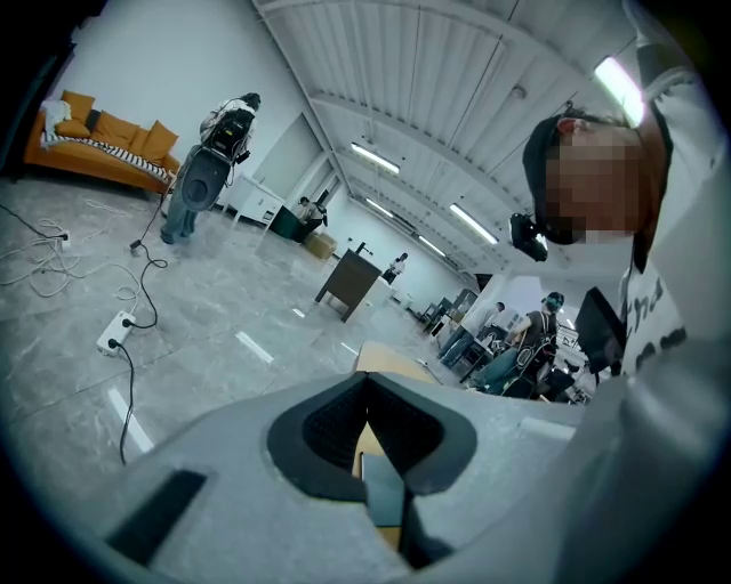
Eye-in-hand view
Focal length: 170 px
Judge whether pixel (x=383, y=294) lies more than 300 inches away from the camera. No
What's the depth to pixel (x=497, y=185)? About 203.8 centimeters
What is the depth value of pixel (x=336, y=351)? About 139.9 centimeters
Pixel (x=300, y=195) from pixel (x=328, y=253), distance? About 194.4 centimeters
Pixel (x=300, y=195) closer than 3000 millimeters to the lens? No
